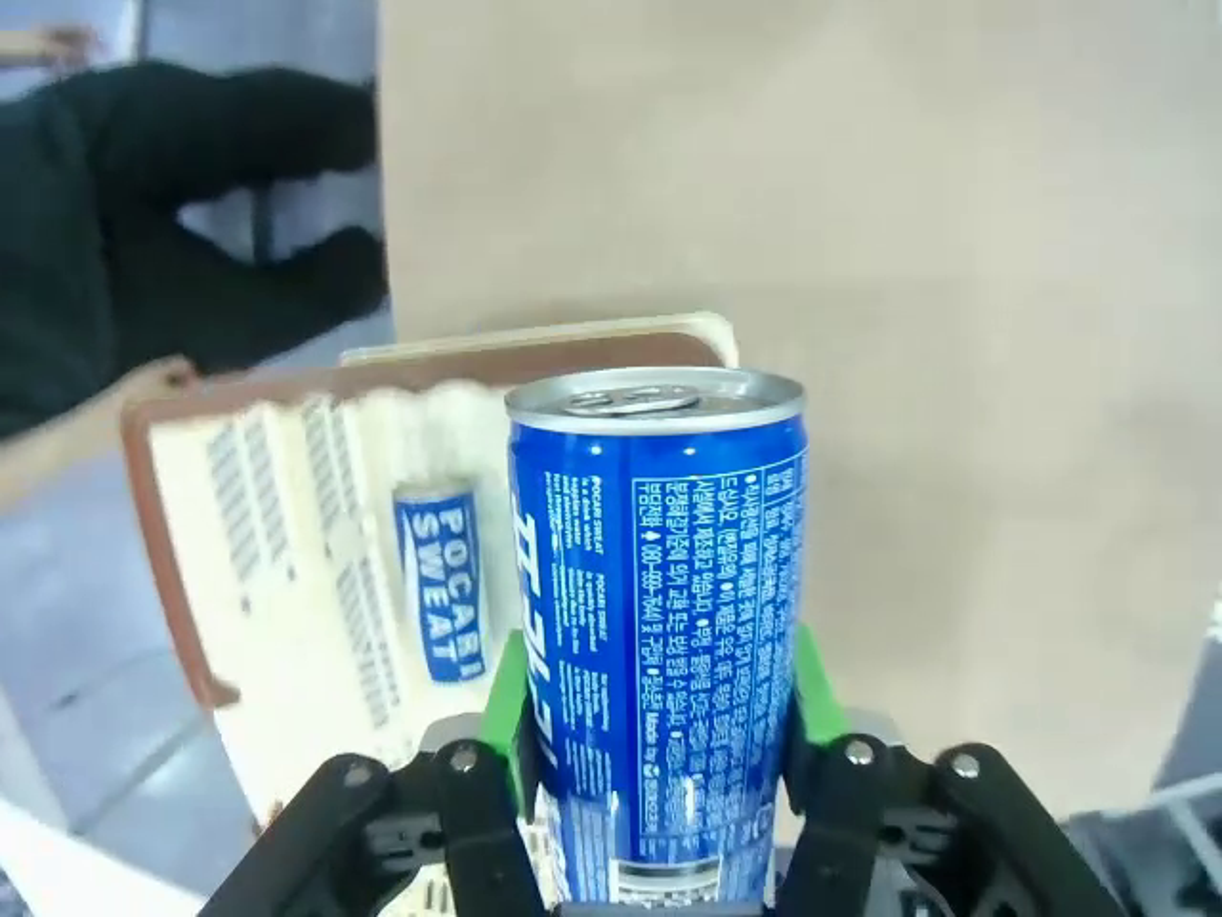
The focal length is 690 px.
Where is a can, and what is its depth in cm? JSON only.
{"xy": [659, 478], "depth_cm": 9.6}
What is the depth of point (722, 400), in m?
0.10
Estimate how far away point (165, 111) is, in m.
0.57
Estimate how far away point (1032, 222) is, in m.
0.34
